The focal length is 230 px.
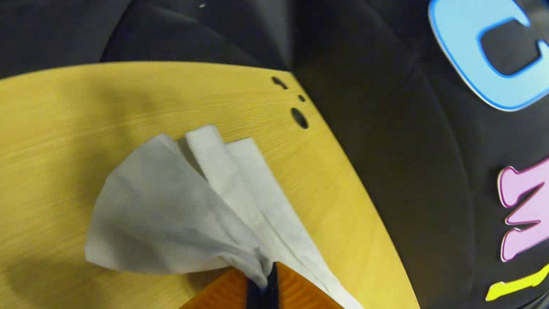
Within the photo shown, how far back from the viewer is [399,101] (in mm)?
431

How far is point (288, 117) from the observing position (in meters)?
0.440

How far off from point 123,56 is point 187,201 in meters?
0.562

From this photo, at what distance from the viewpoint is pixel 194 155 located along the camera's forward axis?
19.8 centimetres

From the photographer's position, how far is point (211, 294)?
83 millimetres

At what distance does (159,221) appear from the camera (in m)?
0.105

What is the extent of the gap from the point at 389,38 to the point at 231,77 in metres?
0.330

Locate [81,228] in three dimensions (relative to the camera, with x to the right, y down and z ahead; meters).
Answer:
(-0.129, 0.054, 0.104)

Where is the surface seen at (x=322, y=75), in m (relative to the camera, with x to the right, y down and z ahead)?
(0.124, -0.232, 0.550)

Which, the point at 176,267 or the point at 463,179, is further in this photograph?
the point at 463,179

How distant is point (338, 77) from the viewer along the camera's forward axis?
519 mm

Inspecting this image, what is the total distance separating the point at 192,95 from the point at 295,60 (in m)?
0.422

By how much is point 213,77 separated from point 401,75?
366 millimetres

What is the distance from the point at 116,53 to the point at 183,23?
0.191 metres

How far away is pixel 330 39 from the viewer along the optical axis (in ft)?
1.536

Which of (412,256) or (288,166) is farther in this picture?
(412,256)

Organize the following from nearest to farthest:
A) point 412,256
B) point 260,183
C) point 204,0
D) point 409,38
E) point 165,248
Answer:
1. point 165,248
2. point 260,183
3. point 409,38
4. point 204,0
5. point 412,256

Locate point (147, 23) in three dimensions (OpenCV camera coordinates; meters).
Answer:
(-0.307, -0.371, 0.408)

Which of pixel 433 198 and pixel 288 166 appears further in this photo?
pixel 433 198

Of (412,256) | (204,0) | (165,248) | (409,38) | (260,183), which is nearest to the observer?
(165,248)

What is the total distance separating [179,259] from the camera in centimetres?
10.2

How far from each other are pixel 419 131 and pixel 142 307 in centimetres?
55.0

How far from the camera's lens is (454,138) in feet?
1.215
